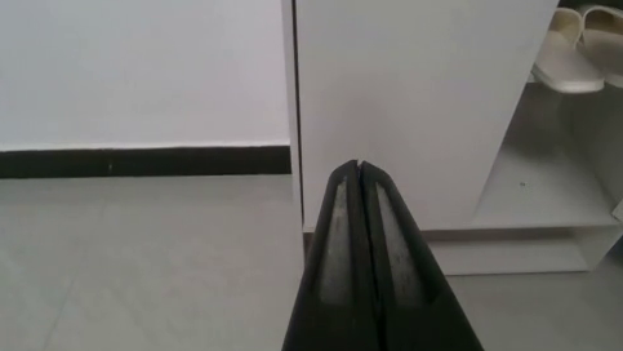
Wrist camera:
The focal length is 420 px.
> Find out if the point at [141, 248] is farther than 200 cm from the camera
No
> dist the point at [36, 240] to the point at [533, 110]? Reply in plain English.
It's about 109.7 cm.
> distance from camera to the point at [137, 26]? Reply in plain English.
It's about 78.4 cm away.
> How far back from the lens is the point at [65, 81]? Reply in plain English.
I'd say 85.9 cm.
